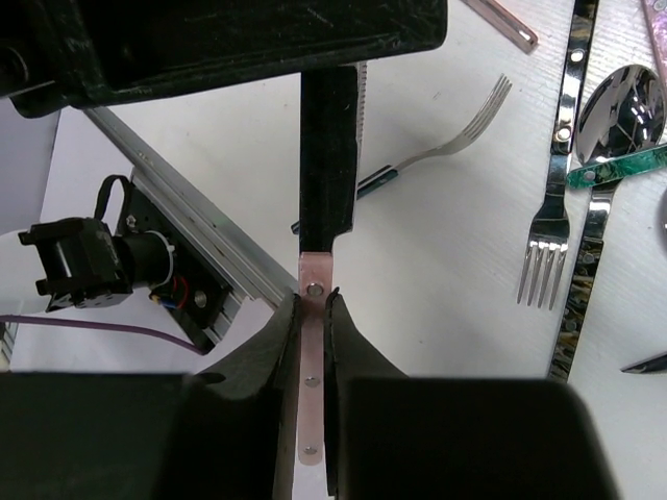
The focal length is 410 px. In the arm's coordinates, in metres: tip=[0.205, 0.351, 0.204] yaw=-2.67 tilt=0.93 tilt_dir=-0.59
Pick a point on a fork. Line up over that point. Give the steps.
Fork: at (496, 98)
Going straight down, the gripper lands at: (464, 256)
Offset right in the picture ≈ 0.020 m
Offset up in the picture ≈ 0.111 m
Picture right, in the arm's axes = (cos(yaw), sin(yaw)) = (cos(-2.67), sin(-2.67)) = (-0.891, -0.454)
Picture up, in the arm's axes = (-sin(yaw), cos(yaw)) = (0.454, -0.891)
Move = offset right · picture right + offset up · picture up = 0.020 · (-0.891, -0.454) + 0.111 · (0.454, -0.891) = (0.033, -0.108) m
Target = tip + move = (0.205, 0.351) + (0.033, -0.108) = (0.238, 0.243) m
Distance to move = √(0.033² + (-0.108)²) = 0.113 m
Lined up before the move (within 0.02 m)? 0.113 ≥ 0.02, so no
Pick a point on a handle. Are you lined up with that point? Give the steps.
Handle: at (582, 26)
Going straight down, the gripper lands at: (464, 256)
Offset right in the picture ≈ 0.068 m
Offset up in the picture ≈ 0.145 m
Picture right, in the arm's axes = (cos(yaw), sin(yaw)) = (cos(-2.67), sin(-2.67)) = (-0.891, -0.454)
Picture up, in the arm's axes = (-sin(yaw), cos(yaw)) = (0.454, -0.891)
Move = offset right · picture right + offset up · picture up = 0.068 · (-0.891, -0.454) + 0.145 · (0.454, -0.891) = (0.005, -0.160) m
Target = tip + move = (0.205, 0.351) + (0.005, -0.160) = (0.210, 0.191) m
Distance to move = √(0.005² + (-0.160)²) = 0.160 m
Lined up (within 0.02 m)? 0.160 ≥ 0.02, so no
